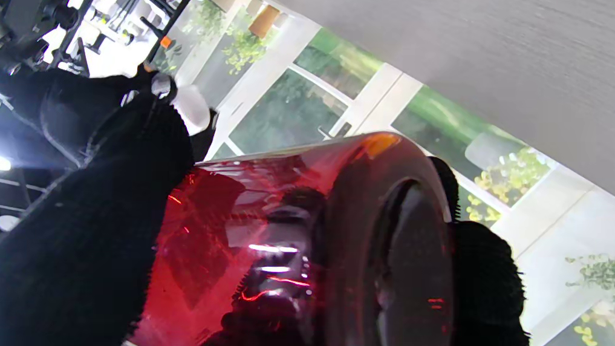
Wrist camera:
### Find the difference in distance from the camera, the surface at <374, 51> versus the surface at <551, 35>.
around 12.7 in

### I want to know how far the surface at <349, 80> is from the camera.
around 24.7 in

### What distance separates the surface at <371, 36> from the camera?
around 21.5 in

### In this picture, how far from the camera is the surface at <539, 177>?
around 17.7 in

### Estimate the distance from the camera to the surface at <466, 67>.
around 15.9 in

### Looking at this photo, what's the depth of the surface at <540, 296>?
around 16.3 in

